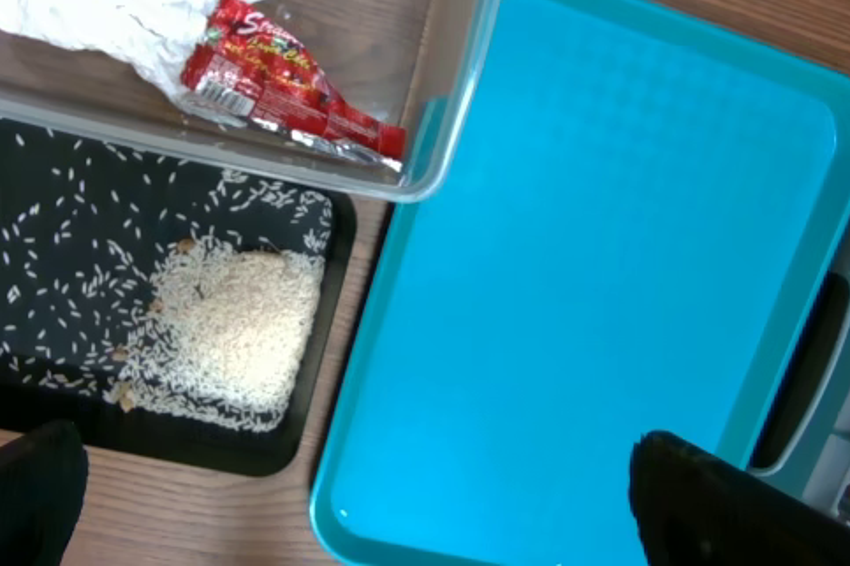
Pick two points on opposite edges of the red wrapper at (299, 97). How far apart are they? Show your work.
Physical size: about 12.7 cm
Edges: (205, 39), (400, 159)
Size in the image = sqrt((400 - 205)^2 + (159 - 39)^2) = 229 px
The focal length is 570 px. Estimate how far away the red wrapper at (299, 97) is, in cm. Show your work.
Distance = focal length * physical size / size in the image = 570 * 12.7 / 229 = 31.6 cm
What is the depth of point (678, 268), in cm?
39.7
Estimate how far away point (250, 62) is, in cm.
32.2
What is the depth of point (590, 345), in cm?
39.9
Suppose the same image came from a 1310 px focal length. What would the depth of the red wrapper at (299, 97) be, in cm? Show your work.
Distance = focal length * physical size / size in the image = 1310 * 12.7 / 229 = 72.7 cm
